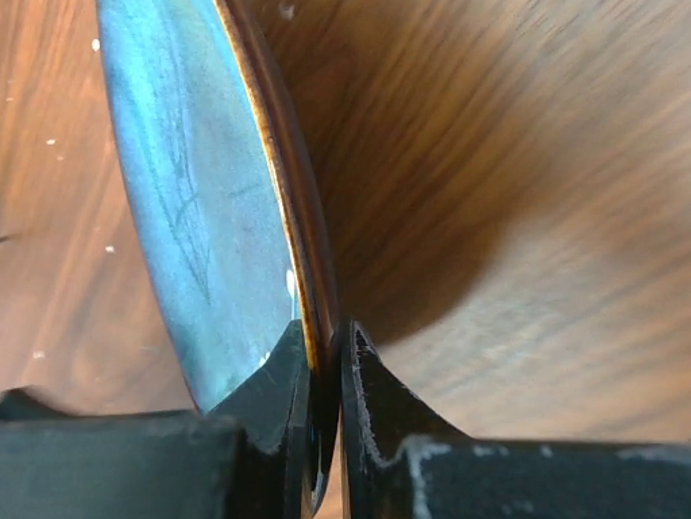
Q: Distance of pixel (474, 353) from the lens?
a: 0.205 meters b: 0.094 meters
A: a: 0.205 meters
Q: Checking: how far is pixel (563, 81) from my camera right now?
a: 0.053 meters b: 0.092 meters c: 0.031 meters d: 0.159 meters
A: d: 0.159 meters
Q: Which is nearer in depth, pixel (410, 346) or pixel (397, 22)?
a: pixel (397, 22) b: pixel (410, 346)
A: a: pixel (397, 22)
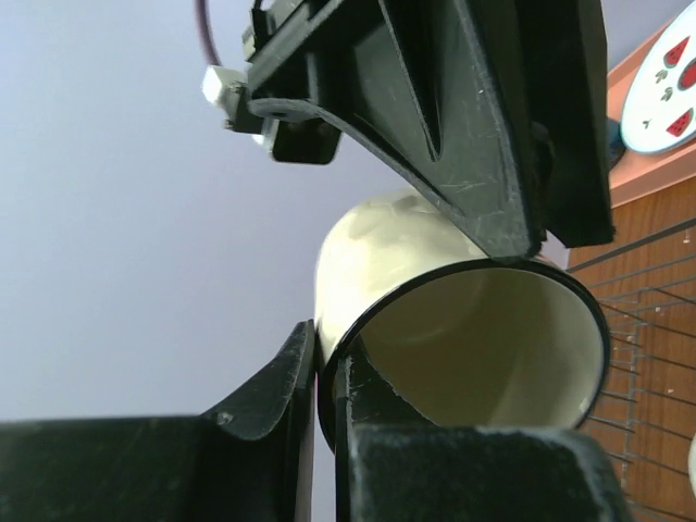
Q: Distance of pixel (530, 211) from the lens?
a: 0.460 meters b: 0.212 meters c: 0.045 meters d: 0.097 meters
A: d: 0.097 meters
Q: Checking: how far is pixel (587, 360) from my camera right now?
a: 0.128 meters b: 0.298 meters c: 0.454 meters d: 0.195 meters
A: a: 0.128 meters
